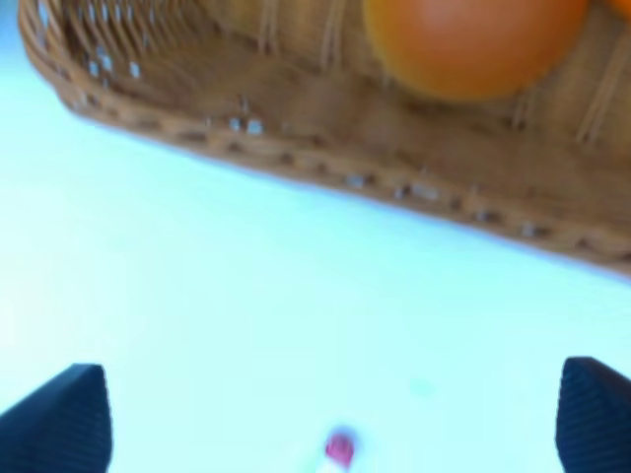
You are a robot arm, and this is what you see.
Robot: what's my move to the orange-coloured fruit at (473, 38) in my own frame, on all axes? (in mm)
48 mm to the right / 60 mm up / 106 mm forward
